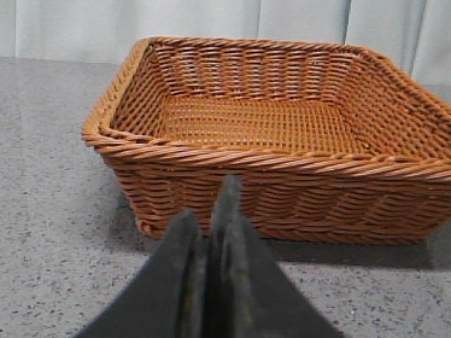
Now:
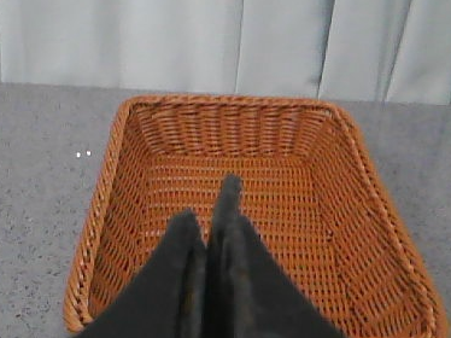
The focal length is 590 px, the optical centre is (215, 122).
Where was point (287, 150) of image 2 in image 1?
[313, 96]
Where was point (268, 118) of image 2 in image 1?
[292, 62]
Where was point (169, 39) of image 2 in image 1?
[187, 14]
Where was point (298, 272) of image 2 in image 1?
[336, 165]
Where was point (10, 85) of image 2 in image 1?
[23, 61]
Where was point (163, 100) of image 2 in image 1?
[183, 41]
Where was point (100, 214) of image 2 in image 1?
[120, 86]
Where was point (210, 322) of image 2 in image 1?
on the gripper
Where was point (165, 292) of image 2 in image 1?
on the gripper
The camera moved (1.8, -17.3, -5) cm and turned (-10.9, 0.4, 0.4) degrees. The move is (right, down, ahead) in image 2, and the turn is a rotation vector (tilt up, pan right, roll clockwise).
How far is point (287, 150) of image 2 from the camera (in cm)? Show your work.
Match in image 1: (313, 96)
Lens distortion: small
Without the rotation = (313, 96) rotated by (10.9, -0.4, -0.4) degrees = (311, -19)
Shift in y = -19 - 150 = -169 px
Pixels from centre = -19 - 122 = -141 px
Depth = (focal length * move down - pixels from centre * move ahead) / shift = (590 * (-17.3) - (-141) * (-5)) / (-169) = (-10207 - 705) / (-169) = -10912 / (-169) = 64.6 cm
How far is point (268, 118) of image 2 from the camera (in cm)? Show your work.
Match in image 1: (292, 62)
Lens distortion: small
Without the rotation = (292, 62) rotated by (10.9, -0.4, -0.4) degrees = (290, -56)
Shift in y = -56 - 118 = -174 px
Pixels from centre = -56 - 122 = -178 px
Depth = (focal length * move down - pixels from centre * move ahead) / shift = (590 * (-17.3) - (-178) * (-5)) / (-174) = (-10207 - 890) / (-174) = -11097 / (-174) = 63.8 cm
